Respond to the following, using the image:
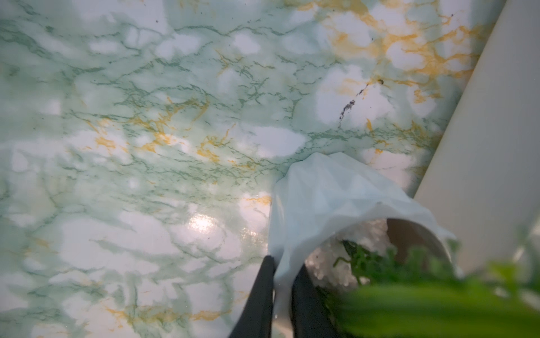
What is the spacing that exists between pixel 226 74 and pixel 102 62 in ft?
0.261

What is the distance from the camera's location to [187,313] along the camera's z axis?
17.2cm

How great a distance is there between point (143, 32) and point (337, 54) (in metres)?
0.130

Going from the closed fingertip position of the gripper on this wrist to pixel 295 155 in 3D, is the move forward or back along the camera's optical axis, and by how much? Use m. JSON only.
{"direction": "forward", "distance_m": 0.053}

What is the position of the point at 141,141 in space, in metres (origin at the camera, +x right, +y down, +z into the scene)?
(-0.099, -0.012, 0.136)

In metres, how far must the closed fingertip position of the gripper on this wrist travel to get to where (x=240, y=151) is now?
0.080

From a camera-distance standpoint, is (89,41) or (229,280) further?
(229,280)

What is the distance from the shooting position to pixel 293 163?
0.490 ft

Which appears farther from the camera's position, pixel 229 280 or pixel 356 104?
pixel 229 280

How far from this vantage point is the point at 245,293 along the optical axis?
0.173 metres

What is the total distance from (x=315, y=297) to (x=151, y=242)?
0.482ft

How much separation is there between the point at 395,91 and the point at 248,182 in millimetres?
130

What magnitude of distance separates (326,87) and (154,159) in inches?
5.39

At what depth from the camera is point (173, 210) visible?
0.150 m

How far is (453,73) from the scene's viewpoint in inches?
5.67

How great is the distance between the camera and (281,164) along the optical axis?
149 mm

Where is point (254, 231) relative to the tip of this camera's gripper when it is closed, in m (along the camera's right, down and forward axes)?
(-0.021, 0.007, 0.065)

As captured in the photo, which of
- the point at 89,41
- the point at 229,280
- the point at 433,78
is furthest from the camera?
the point at 229,280

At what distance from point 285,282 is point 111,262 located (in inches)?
6.49

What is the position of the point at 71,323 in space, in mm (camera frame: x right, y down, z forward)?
(-179, 133, 164)

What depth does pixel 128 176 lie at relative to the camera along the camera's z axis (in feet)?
0.463

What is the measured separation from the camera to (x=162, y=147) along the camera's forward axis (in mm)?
138

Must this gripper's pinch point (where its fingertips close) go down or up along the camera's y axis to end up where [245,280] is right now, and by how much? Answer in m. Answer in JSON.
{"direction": "down", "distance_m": 0.052}

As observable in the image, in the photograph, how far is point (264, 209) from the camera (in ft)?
0.512

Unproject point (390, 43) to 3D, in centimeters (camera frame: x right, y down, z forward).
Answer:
(8.0, -7.8, 13.6)

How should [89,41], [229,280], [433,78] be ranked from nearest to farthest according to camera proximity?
[89,41]
[433,78]
[229,280]

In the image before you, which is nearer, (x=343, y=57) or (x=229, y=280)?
(x=343, y=57)
